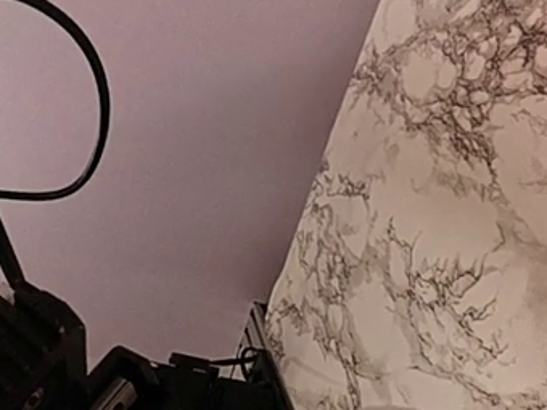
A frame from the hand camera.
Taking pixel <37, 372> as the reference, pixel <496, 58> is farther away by 27.1 centimetres.
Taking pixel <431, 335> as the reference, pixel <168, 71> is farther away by 35.4 centimetres.
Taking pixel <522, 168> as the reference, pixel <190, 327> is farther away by 48.7 centimetres.
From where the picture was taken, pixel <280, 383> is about 60.8 centimetres away.
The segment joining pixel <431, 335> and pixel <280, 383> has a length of 29.7 centimetres.
